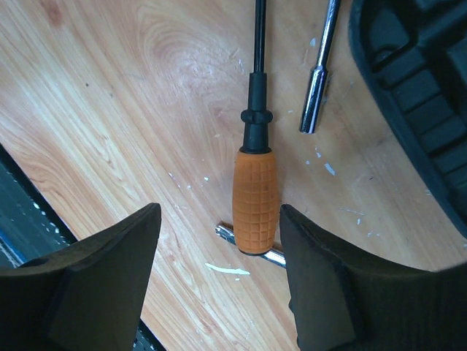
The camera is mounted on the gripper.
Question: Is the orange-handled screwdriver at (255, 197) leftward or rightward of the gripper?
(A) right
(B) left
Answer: A

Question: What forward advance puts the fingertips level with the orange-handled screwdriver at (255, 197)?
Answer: 0.011 m.

